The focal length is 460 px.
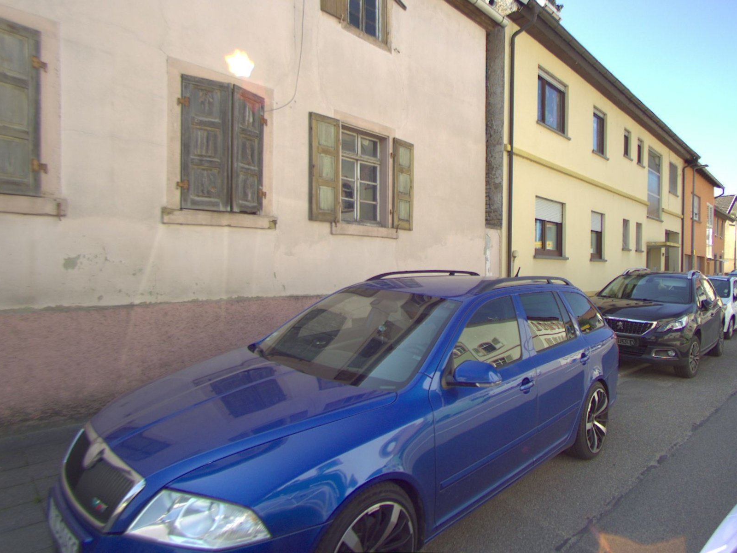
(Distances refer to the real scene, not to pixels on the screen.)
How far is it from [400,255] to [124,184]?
405 cm

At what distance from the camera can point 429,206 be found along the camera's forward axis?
7.83 metres

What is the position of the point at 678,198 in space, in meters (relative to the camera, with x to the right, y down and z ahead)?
(13.81, -3.33, 19.68)

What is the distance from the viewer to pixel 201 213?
16.6ft

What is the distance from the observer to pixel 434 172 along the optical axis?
792 cm

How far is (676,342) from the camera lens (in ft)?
20.3

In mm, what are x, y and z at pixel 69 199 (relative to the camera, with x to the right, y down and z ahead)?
(-2710, -676, 4290)

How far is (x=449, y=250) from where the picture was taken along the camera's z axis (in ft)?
27.1

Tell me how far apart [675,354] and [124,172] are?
715 centimetres

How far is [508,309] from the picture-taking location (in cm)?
311

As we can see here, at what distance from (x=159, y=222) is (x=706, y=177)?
28850mm

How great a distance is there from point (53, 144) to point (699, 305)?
27.4 ft

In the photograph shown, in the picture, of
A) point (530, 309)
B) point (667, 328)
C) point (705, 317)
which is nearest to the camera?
point (530, 309)

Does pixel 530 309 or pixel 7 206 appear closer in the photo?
pixel 530 309

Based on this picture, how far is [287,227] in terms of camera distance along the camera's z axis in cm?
589

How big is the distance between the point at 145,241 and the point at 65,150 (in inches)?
39.9

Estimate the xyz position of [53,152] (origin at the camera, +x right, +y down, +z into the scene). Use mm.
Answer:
(-2793, -1059, 4192)

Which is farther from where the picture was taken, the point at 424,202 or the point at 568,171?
the point at 568,171

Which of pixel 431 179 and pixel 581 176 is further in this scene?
pixel 581 176

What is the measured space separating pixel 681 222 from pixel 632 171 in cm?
727

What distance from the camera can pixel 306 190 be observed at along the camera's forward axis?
6.06m

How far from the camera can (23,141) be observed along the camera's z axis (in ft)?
13.1

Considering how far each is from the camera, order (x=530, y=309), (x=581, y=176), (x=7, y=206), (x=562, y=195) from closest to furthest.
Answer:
1. (x=530, y=309)
2. (x=7, y=206)
3. (x=562, y=195)
4. (x=581, y=176)
